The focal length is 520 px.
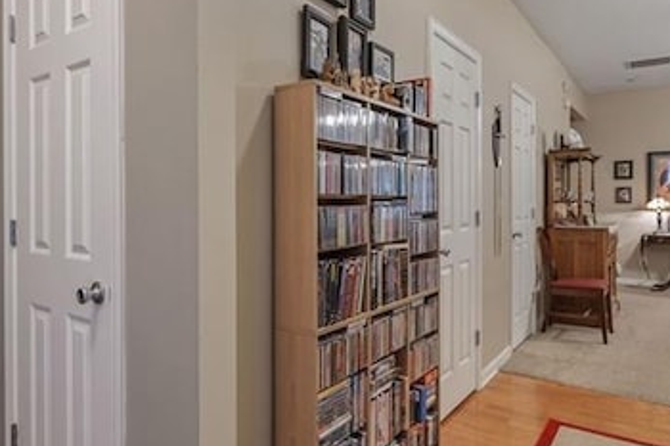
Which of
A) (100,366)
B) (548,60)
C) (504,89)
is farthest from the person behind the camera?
(548,60)

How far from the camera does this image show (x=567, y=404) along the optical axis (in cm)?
334

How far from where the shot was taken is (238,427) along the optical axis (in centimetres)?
152

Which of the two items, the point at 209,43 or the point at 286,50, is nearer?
the point at 209,43

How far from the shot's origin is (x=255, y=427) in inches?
62.5

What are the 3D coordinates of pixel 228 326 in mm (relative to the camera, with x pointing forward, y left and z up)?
(1341, 282, -265)

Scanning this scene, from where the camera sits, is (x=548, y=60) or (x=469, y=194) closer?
(x=469, y=194)

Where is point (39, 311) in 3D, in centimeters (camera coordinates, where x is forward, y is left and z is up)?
(172, 104, -31)

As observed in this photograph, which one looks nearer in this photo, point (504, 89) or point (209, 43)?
point (209, 43)

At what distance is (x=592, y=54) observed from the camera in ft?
20.3

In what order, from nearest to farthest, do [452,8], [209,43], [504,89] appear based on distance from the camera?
[209,43] → [452,8] → [504,89]

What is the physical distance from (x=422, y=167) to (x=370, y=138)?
459mm

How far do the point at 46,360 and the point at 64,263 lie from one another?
36cm

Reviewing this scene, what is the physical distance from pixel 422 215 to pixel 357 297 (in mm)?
613

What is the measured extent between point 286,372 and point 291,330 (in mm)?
131

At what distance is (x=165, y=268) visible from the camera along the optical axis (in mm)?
1315

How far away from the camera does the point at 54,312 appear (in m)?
1.66

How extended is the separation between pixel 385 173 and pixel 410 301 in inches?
20.3

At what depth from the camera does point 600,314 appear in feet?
16.9

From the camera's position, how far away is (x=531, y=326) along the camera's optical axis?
491 centimetres

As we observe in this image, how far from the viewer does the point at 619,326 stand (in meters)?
5.37

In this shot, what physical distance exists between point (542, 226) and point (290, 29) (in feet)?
14.4

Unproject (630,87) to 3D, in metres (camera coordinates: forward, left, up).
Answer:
(7.98, -4.16, 1.98)
